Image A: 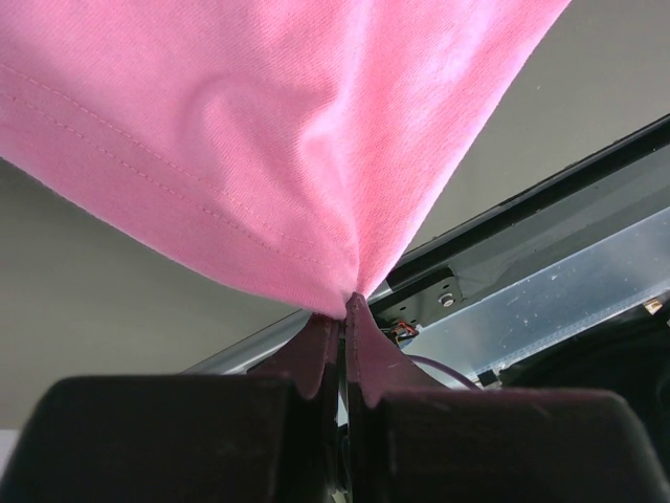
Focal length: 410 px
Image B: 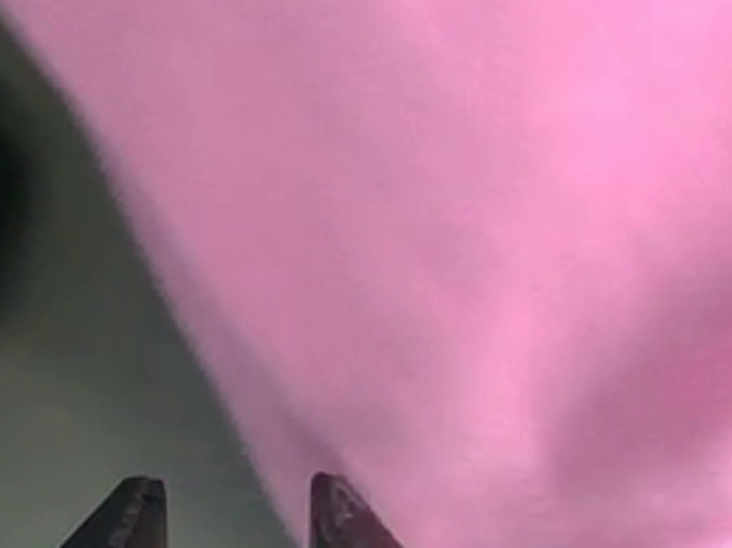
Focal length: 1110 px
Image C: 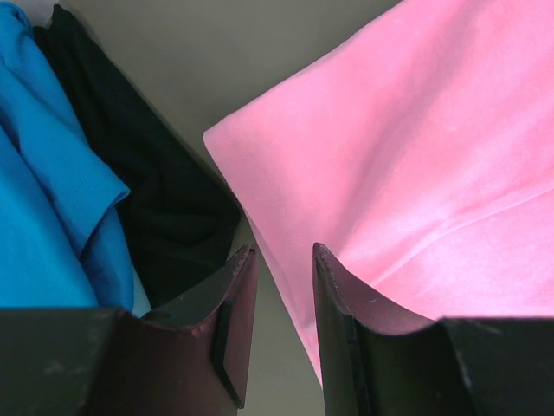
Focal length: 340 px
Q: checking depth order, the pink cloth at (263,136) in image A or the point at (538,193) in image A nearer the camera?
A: the pink cloth at (263,136) in image A
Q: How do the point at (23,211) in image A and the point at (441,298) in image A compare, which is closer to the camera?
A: the point at (23,211) in image A
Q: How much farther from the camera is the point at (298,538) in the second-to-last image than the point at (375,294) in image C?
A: 7.1 cm
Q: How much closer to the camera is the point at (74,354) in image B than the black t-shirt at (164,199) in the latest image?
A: 5.4 cm
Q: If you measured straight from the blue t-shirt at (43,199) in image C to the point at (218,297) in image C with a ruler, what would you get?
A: 13.4 cm
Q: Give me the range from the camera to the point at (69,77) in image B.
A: 13.2 cm
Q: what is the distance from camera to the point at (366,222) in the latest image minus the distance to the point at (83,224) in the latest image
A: 2.7 cm
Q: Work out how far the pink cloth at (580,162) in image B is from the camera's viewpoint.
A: 12.8 cm
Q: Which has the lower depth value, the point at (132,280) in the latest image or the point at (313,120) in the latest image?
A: the point at (132,280) in the latest image
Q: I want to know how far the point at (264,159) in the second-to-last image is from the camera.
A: 13.3 cm
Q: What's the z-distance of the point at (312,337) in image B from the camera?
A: 14.2 cm
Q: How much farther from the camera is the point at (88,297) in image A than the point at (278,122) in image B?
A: 8.0 cm
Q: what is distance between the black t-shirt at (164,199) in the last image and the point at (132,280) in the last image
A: 6.2 cm
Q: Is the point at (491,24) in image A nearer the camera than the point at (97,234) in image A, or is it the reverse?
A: the point at (491,24) in image A
